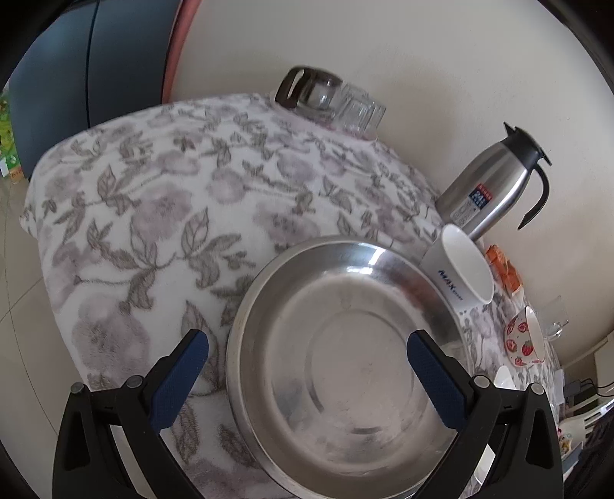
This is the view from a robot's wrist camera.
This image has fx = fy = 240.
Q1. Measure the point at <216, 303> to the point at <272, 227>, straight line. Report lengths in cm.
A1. 9.8 centimetres

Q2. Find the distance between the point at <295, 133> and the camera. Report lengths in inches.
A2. 14.9 inches

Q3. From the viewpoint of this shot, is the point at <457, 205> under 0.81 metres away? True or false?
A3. true

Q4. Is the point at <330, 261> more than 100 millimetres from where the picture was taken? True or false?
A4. true

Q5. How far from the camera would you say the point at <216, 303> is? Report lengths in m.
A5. 0.171 metres

